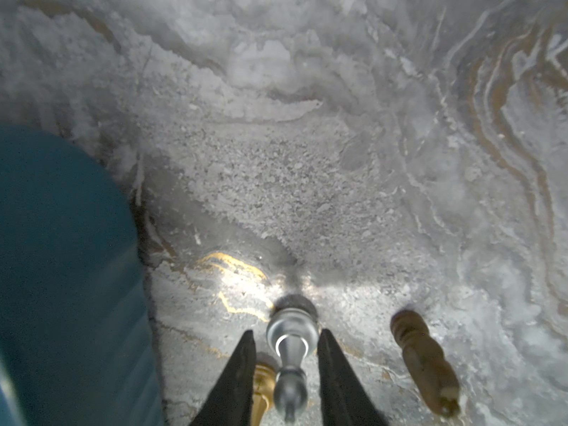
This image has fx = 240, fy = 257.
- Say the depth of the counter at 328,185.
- I'd estimate 10.1 cm.
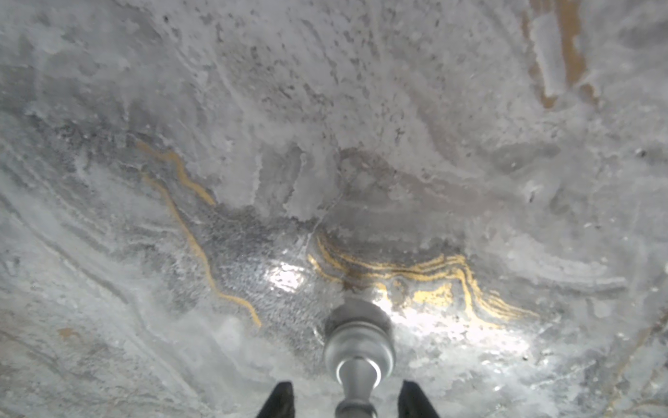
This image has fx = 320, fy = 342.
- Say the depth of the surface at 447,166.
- I'd estimate 9.3 cm.
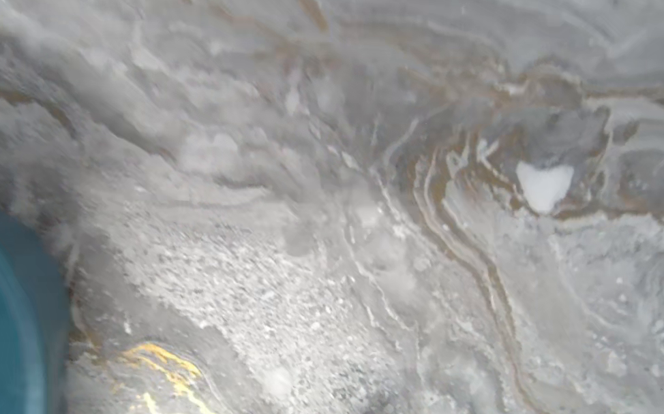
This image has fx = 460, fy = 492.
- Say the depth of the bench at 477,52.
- I'd estimate 20.5 cm.
